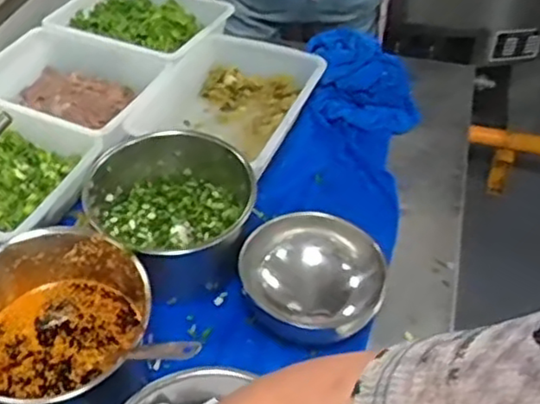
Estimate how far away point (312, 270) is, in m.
0.70
